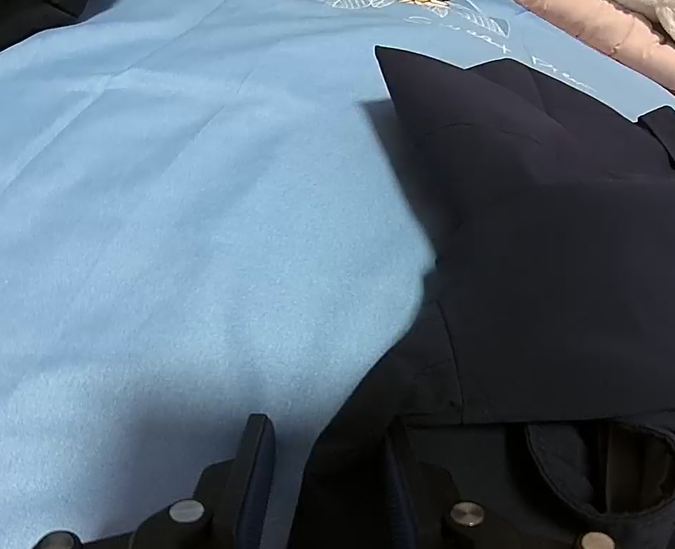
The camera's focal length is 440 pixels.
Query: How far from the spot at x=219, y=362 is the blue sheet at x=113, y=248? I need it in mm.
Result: 59
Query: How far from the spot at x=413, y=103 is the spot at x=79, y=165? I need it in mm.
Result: 143
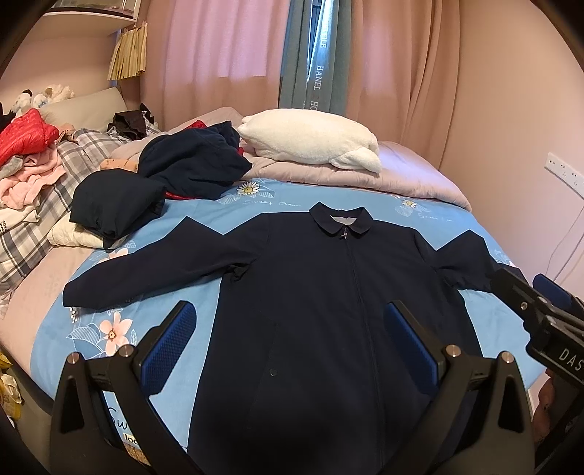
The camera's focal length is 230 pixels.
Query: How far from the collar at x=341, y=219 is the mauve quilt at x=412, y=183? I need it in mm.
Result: 458
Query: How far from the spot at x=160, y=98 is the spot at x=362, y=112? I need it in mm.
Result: 1410
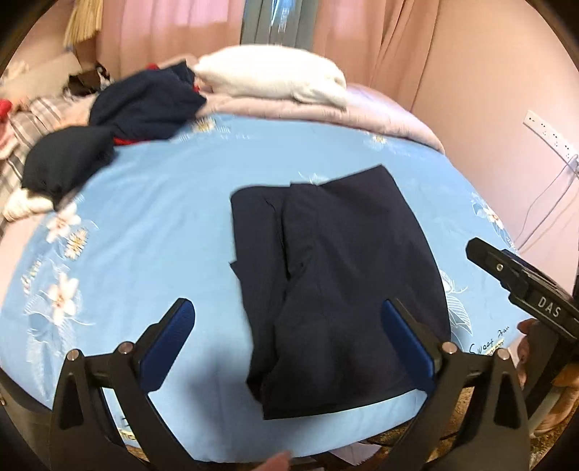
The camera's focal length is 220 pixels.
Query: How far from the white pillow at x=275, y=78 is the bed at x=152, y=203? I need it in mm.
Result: 549
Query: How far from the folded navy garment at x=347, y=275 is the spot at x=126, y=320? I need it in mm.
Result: 280
